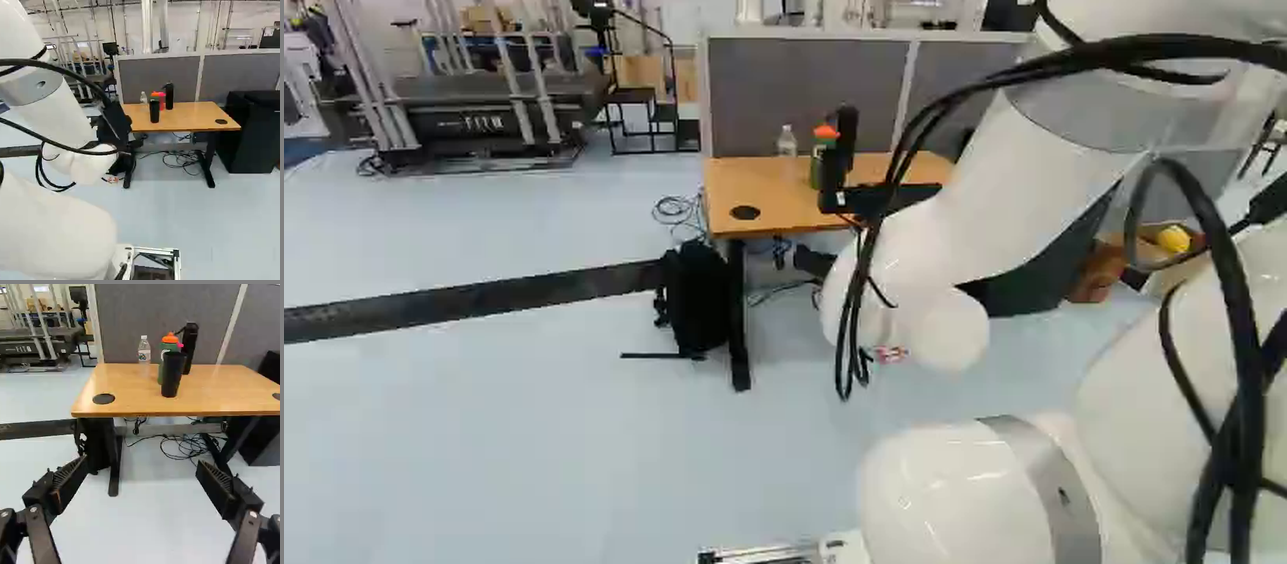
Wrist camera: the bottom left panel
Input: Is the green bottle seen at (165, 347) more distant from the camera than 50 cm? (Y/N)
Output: Y
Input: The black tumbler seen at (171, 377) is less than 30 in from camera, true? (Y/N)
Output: Y
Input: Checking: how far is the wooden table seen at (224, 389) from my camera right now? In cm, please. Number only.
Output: 70.3
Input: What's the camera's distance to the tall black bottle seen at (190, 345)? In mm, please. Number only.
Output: 758
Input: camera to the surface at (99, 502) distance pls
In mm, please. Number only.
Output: 943
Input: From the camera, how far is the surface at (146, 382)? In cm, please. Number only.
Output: 74.8
